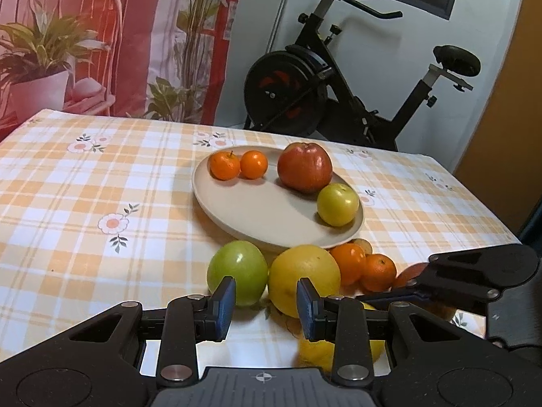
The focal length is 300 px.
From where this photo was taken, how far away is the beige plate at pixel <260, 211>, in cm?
Approximately 32.6 cm
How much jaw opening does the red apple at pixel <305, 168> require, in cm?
Approximately 6.7 cm
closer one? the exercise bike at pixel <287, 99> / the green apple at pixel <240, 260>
The green apple
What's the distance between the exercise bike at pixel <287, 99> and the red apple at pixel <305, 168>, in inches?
Approximately 45.3 in
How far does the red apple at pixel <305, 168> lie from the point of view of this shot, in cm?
Approximately 34.5 cm
